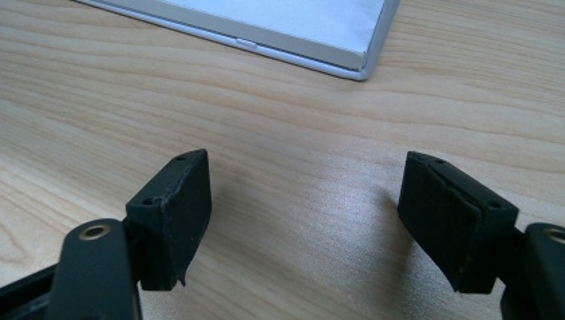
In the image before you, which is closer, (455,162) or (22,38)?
(455,162)

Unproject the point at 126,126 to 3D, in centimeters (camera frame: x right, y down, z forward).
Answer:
(-6.5, -1.4, 12.1)

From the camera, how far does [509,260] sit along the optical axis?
0.062 meters

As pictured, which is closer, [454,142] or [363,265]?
[363,265]

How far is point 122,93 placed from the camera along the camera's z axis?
0.130m

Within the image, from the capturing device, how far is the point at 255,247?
0.098 m

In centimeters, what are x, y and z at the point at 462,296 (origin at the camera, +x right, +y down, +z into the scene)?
(5.7, 4.3, 9.1)

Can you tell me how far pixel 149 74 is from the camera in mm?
135

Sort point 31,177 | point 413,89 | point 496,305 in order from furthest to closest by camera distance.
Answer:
point 413,89 → point 31,177 → point 496,305

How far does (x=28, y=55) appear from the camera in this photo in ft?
0.462

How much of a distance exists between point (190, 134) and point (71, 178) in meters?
0.047

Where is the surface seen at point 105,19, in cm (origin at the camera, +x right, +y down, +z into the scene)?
(-9.5, -7.5, 15.4)

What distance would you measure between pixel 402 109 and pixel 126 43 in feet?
0.449

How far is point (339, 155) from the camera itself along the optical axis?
11.5 centimetres

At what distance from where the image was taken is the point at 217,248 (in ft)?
0.321

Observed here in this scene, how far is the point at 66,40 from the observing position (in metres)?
0.146

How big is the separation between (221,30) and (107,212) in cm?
9.3

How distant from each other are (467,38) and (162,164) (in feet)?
0.527

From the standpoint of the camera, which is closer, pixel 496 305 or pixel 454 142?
pixel 496 305

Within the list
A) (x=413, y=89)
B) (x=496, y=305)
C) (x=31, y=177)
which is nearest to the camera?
(x=496, y=305)

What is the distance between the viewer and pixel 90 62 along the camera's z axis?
139mm

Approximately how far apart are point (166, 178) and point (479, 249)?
0.244ft

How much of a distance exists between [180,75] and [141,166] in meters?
0.048
